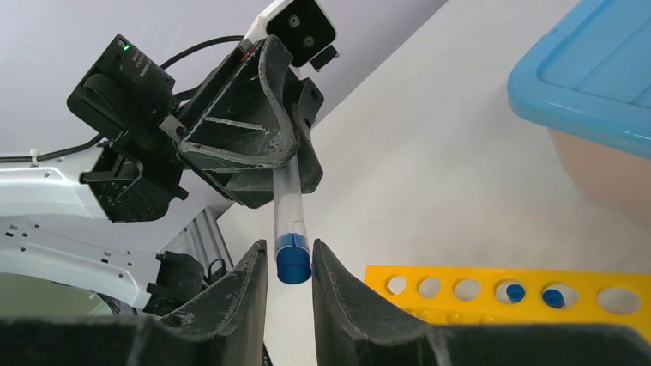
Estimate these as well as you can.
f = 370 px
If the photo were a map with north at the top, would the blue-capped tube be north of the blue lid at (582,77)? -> No
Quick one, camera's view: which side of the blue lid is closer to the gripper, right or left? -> Left
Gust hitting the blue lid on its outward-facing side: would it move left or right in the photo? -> Left
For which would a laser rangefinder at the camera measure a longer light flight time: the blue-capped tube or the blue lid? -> The blue lid
